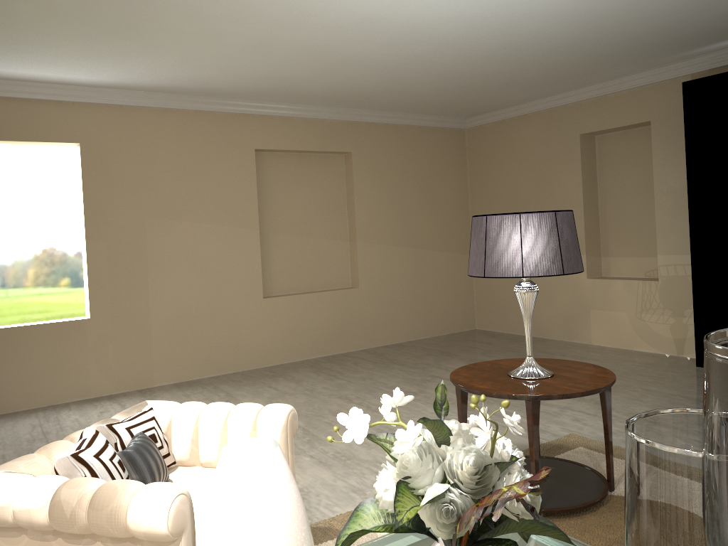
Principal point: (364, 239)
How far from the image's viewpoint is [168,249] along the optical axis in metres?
5.15

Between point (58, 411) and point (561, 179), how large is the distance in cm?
468

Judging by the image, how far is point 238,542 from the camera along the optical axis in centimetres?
125

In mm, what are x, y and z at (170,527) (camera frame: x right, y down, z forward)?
(-456, 682, 1488)

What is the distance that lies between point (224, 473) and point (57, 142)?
4129 mm

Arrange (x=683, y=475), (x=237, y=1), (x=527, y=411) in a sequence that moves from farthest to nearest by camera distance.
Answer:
(x=237, y=1), (x=527, y=411), (x=683, y=475)

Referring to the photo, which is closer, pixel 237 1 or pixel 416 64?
pixel 237 1

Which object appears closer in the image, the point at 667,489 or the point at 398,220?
the point at 667,489

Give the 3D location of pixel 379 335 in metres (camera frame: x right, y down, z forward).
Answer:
(0.16, 0.97, 6.31)

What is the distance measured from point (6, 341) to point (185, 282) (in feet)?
4.43

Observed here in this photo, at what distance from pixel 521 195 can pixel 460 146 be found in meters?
0.97

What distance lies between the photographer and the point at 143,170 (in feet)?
16.6

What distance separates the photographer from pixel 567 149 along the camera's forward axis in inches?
233

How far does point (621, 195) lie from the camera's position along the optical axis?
18.9 feet

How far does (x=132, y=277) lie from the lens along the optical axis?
196 inches

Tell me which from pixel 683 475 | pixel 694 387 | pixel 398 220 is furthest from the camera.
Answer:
pixel 398 220

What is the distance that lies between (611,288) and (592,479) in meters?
3.28

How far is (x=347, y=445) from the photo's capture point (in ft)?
11.2

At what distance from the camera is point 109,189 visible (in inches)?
193

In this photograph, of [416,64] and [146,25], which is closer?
[146,25]

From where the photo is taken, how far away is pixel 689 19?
393cm

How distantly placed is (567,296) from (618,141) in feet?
4.98

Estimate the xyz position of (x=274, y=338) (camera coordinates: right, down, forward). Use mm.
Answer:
(-809, 889, 5663)
